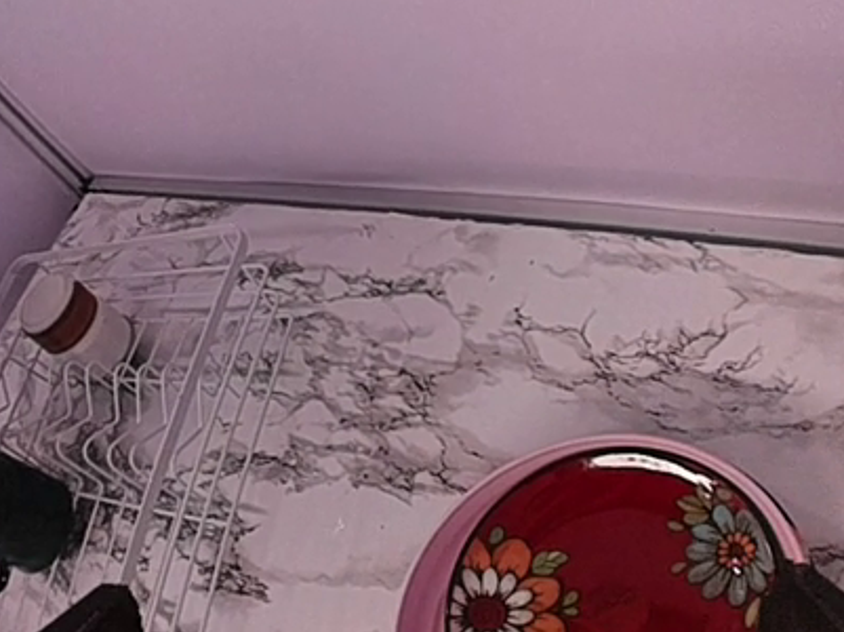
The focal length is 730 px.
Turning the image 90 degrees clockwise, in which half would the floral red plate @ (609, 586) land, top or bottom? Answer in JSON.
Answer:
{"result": "bottom"}
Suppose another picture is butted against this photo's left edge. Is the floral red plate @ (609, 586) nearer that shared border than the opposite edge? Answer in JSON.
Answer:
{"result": "no"}
